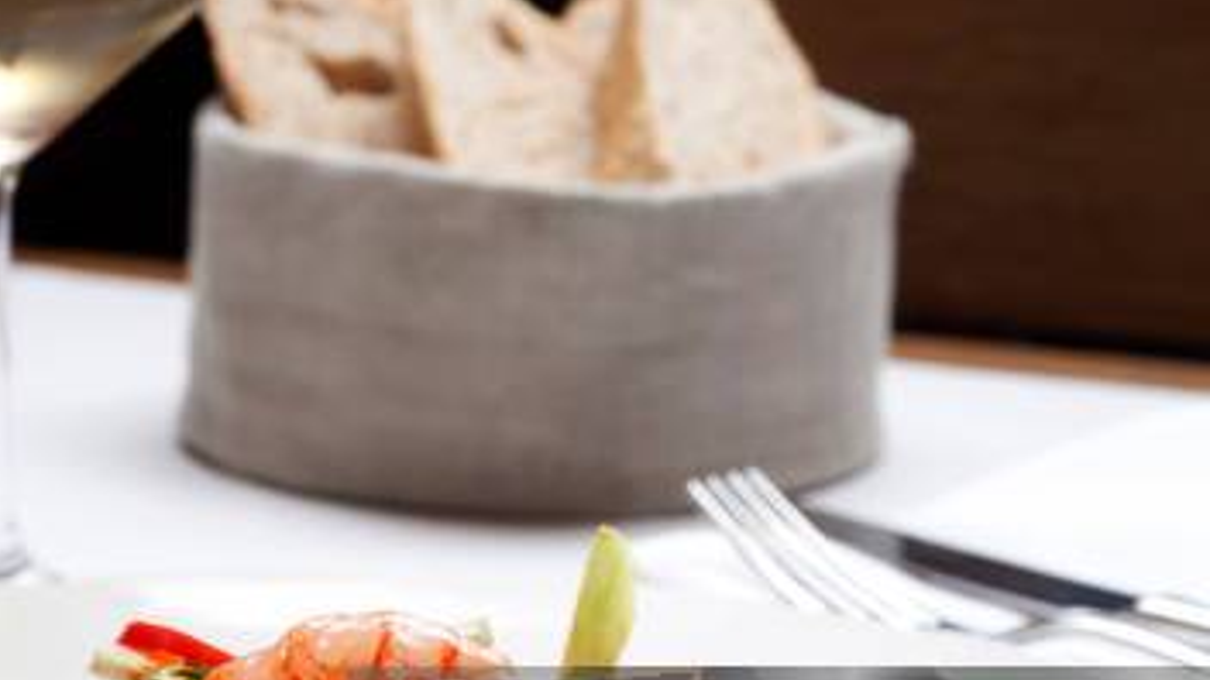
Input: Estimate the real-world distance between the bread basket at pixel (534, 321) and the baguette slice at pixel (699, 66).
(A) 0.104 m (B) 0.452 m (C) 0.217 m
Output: A
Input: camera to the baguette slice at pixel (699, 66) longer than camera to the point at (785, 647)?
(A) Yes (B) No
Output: A
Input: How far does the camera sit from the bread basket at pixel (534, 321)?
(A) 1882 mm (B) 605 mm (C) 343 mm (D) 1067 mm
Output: D
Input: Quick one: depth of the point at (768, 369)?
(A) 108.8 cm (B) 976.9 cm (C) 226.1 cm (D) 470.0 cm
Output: A
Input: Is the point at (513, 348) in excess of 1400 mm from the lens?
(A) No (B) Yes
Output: A
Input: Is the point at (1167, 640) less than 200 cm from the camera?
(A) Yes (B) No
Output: A
